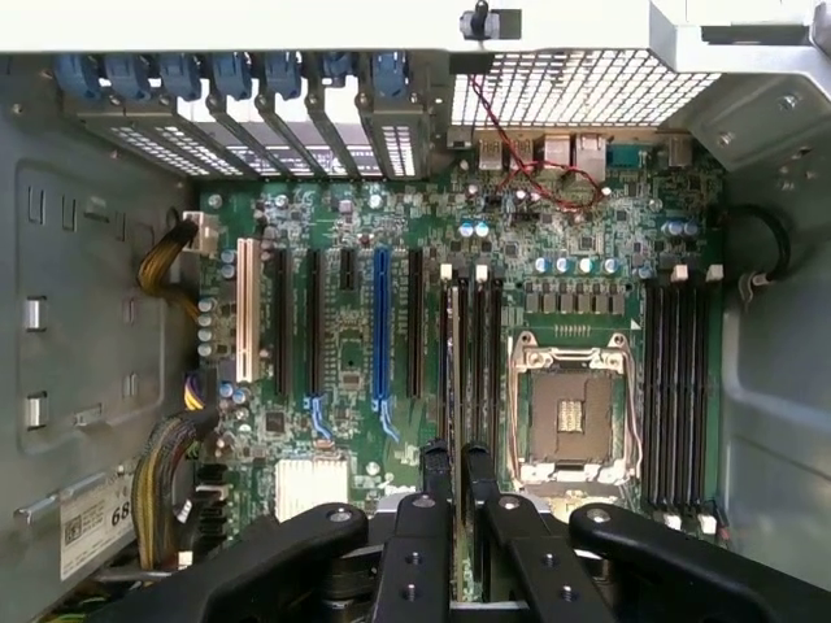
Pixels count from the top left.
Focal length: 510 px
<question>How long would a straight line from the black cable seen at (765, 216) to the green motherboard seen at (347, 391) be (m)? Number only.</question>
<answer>0.251</answer>
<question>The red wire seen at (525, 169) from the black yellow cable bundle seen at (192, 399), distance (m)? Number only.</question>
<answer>0.230</answer>
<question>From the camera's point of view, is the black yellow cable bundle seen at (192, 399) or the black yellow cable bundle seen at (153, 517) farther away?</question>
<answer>black yellow cable bundle seen at (192, 399)</answer>
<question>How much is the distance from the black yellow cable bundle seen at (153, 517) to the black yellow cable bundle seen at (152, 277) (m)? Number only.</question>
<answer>0.115</answer>
